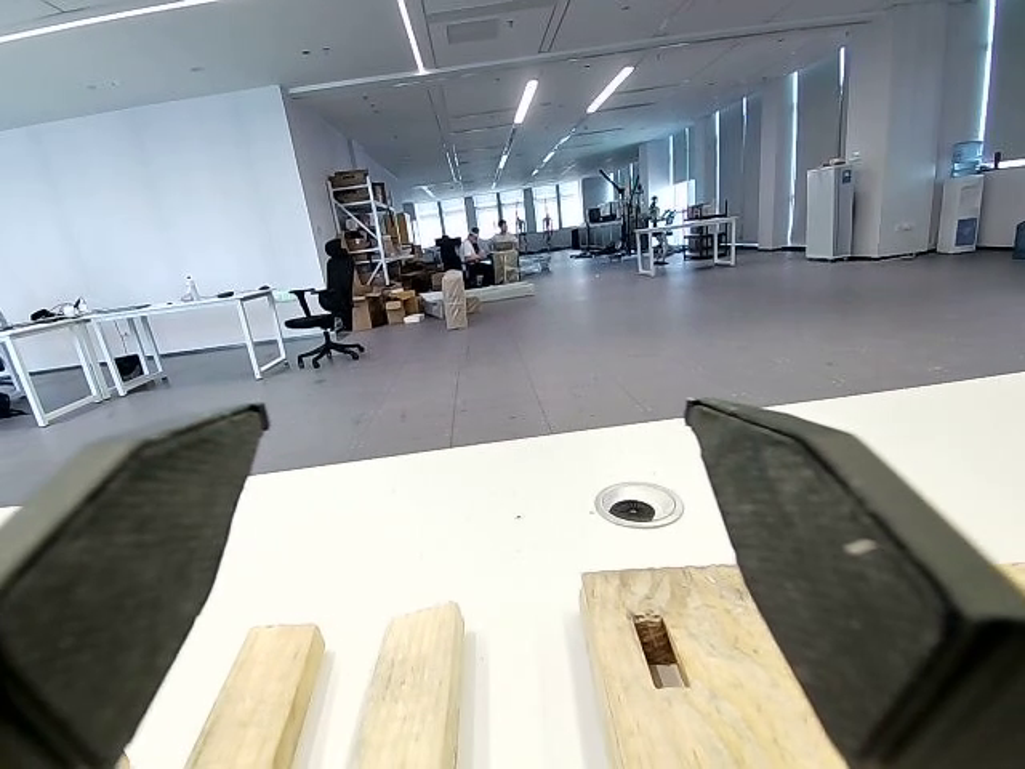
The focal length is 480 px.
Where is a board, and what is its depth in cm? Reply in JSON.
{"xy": [410, 716], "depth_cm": 19.0}
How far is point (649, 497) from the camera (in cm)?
36.8
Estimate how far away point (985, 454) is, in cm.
37.1
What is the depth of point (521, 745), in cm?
19.3
